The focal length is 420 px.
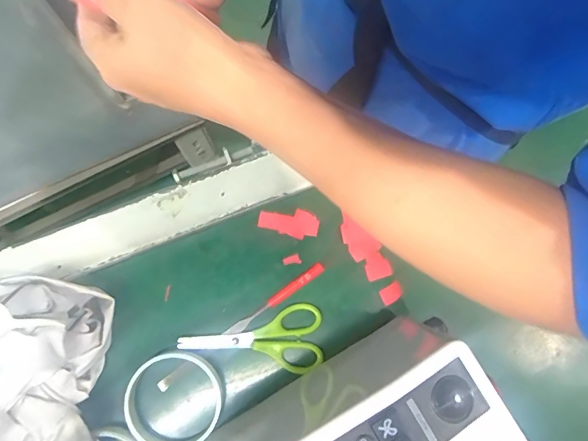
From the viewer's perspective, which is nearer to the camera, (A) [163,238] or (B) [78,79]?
(B) [78,79]

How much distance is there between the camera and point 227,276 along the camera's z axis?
0.406 m

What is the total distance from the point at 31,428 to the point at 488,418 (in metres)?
0.333

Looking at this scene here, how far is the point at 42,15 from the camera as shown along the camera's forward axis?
0.243m

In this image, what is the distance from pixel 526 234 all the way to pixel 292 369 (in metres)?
0.267

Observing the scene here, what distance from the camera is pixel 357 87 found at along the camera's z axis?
339 millimetres

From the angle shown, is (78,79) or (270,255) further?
(270,255)

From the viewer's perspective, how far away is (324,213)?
413 mm

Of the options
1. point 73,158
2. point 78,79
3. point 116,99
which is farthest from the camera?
point 73,158

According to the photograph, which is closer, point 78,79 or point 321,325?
point 78,79

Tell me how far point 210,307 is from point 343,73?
241 mm

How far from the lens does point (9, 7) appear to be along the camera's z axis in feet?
0.753

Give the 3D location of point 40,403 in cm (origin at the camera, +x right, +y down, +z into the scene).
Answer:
(-20.0, 14.4, 33.4)

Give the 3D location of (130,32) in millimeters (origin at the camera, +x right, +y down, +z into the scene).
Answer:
(-69, -79, 178)

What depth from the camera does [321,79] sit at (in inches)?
13.93

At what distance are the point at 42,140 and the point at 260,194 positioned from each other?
190mm

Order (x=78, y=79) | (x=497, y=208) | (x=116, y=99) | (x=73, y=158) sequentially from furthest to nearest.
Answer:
1. (x=73, y=158)
2. (x=116, y=99)
3. (x=78, y=79)
4. (x=497, y=208)

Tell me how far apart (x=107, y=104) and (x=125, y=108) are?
1.7 centimetres

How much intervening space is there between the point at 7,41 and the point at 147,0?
0.128 metres

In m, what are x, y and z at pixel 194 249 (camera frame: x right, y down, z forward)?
(-0.098, 0.029, 0.413)

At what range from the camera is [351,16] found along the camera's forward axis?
1.033ft

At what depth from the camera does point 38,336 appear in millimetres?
313

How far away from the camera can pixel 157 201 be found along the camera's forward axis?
40.9 centimetres
